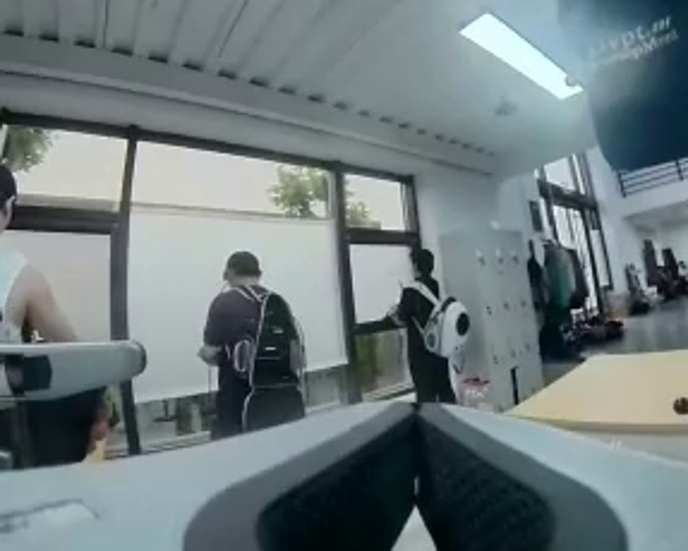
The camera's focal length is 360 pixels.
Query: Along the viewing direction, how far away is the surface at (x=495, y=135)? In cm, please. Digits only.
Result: 337.0
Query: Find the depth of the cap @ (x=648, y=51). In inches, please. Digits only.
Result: 7.3
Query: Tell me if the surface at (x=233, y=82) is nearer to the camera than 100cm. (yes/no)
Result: No
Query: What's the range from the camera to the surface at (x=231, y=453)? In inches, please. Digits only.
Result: 3.4
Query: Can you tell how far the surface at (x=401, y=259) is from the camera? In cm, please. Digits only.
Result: 350.0
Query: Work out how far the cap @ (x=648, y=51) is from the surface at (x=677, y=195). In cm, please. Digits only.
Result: 537.0
